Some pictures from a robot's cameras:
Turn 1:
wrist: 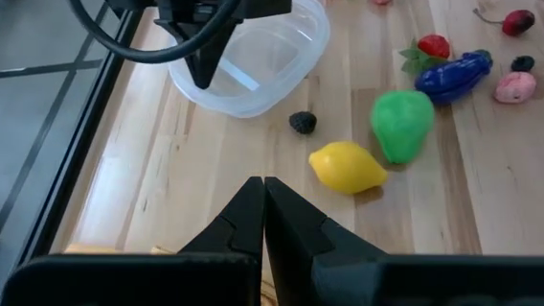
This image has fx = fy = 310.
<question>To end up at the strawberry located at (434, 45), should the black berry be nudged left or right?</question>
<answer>right</answer>
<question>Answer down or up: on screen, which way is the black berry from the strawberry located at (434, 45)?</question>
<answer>down</answer>
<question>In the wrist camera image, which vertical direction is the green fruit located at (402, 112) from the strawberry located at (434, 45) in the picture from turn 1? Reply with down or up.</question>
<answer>down</answer>
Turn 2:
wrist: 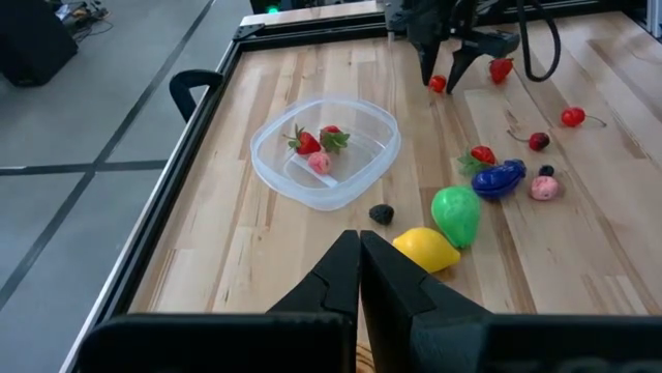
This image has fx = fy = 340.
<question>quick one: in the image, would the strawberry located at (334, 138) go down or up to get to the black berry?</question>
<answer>down</answer>
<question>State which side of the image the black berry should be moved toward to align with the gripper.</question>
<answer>left</answer>
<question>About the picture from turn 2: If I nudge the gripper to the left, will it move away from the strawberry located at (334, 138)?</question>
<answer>no</answer>
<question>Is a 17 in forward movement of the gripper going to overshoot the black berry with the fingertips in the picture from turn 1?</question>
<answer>yes</answer>
